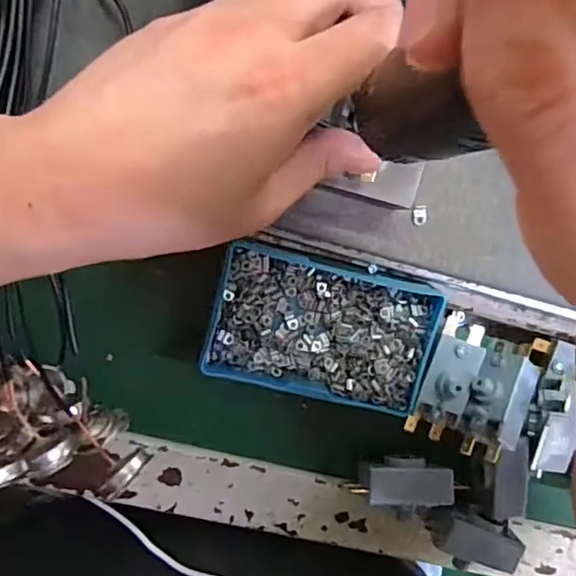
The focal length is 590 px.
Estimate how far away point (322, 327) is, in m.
0.303
